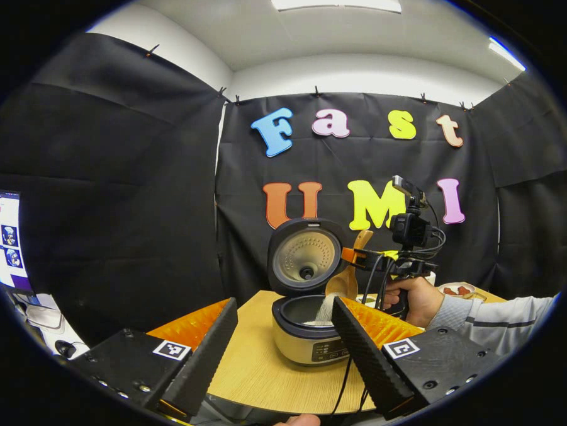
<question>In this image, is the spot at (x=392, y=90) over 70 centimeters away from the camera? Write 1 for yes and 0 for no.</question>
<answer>1</answer>
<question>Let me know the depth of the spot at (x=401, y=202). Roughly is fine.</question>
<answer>90 centimeters</answer>
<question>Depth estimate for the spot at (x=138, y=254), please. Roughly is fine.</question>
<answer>63 centimeters</answer>
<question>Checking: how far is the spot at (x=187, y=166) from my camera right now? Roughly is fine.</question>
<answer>88 centimeters</answer>
